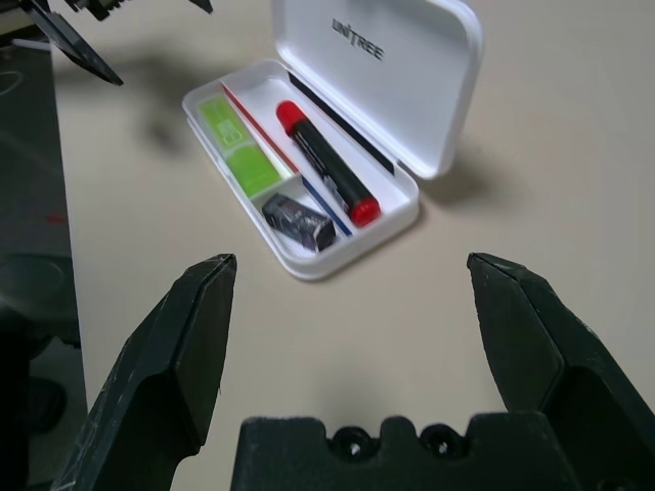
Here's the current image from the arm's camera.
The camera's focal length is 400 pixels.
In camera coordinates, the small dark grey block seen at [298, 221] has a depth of 21.7cm.
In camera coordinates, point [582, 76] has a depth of 27.6cm.
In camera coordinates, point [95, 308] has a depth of 22.3cm.
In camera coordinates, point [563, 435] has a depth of 8.1cm.
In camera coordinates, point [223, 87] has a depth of 31.3cm.
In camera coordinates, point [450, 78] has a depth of 17.8cm.
